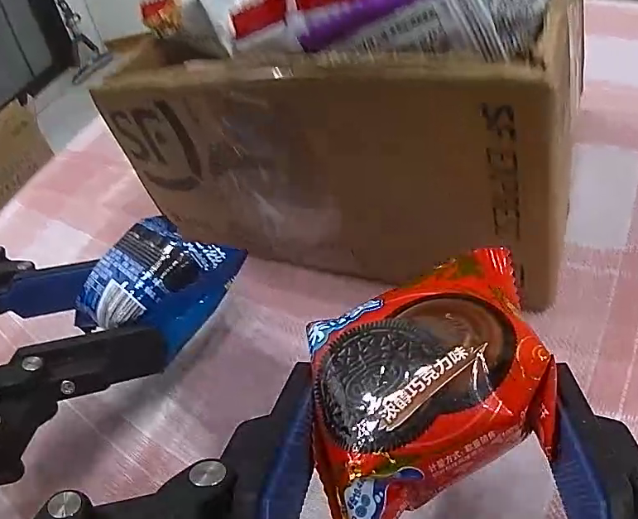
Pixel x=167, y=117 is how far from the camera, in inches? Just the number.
7.7
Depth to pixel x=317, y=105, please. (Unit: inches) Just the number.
5.9
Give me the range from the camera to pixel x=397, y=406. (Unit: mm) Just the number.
97
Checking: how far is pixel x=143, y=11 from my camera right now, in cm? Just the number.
22.5
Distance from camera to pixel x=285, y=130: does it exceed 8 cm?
yes
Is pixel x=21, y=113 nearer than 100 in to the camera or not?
yes
